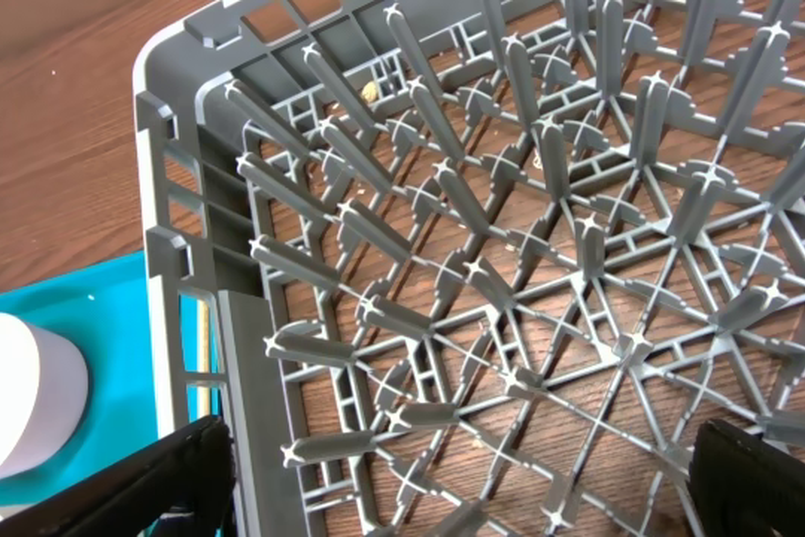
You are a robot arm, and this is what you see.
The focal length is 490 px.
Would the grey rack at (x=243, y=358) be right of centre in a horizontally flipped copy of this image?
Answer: yes
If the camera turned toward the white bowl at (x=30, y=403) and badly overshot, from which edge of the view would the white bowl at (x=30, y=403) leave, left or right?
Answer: right
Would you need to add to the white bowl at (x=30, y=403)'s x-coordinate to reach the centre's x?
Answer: yes
